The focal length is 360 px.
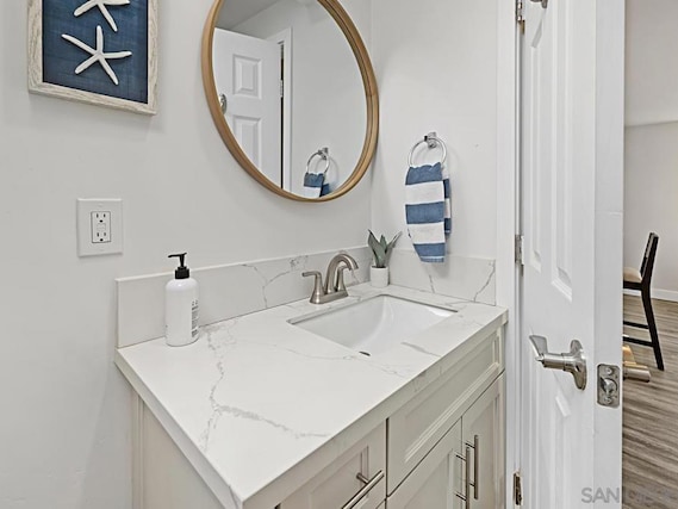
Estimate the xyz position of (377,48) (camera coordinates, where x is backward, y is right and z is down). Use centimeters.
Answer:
(-157, 17, -89)

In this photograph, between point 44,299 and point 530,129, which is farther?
point 530,129

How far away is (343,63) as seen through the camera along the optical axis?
1485 millimetres

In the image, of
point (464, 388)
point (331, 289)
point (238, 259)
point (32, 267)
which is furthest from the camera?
point (331, 289)

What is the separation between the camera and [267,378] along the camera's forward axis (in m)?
0.74

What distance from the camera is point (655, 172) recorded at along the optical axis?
498 cm

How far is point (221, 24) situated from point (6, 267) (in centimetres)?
83

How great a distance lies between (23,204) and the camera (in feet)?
2.58

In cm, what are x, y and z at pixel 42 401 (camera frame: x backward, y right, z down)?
(-82, -65, 32)

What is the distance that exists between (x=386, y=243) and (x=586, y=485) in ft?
3.60

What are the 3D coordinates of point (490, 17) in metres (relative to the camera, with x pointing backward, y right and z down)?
(-1.22, 0.52, -0.81)

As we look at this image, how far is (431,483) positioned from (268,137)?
1088 millimetres

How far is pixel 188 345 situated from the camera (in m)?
0.92

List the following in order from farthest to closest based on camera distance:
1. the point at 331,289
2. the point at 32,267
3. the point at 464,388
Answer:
the point at 331,289 > the point at 464,388 > the point at 32,267

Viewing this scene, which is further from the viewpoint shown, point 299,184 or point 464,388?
point 299,184

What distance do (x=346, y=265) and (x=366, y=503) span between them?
32.2 inches

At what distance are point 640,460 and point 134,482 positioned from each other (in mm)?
2318

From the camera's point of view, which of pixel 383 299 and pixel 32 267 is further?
pixel 383 299

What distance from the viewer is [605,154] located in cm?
49

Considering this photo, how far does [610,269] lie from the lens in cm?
49

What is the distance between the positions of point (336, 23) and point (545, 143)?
1.02 metres

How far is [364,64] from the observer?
153 centimetres

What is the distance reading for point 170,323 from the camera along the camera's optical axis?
91 centimetres
